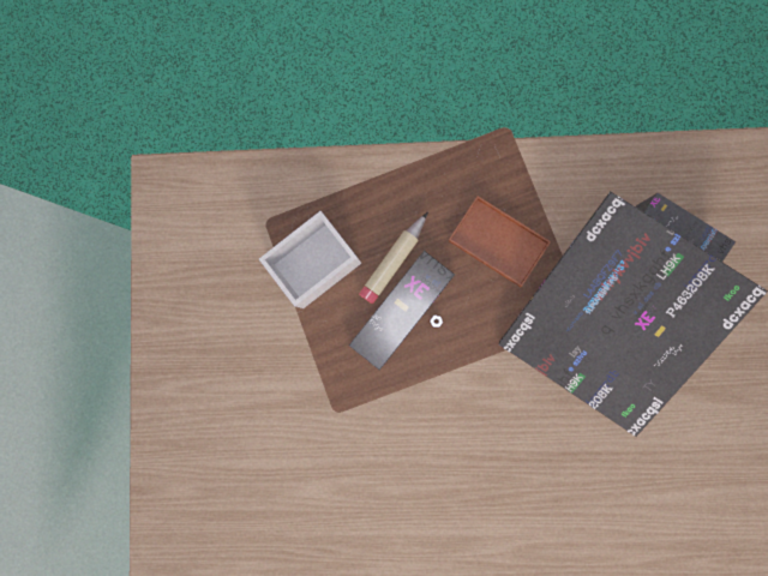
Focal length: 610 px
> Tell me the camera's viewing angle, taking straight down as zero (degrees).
About 5 deg
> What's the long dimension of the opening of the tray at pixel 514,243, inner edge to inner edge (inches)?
About 3.2 inches
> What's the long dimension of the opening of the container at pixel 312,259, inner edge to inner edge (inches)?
About 2.6 inches
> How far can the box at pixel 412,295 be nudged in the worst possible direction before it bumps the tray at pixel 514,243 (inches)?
About 0.9 inches
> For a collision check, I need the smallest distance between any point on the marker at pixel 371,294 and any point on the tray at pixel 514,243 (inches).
About 1.1 inches
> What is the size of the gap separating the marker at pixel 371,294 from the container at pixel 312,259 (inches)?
About 0.7 inches
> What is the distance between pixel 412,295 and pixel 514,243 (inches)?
About 4.5 inches
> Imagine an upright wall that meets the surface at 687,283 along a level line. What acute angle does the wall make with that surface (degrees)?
About 68 deg
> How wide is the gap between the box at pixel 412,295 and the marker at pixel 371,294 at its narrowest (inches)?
About 0.3 inches
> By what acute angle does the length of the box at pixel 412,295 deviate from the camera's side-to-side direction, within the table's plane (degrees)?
About 52 deg
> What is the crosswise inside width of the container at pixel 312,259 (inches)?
About 1.9 inches
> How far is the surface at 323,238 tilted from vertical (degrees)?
About 89 deg
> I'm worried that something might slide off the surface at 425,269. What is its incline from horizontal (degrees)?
About 0 deg
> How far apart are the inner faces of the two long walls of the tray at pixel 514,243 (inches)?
About 1.9 inches
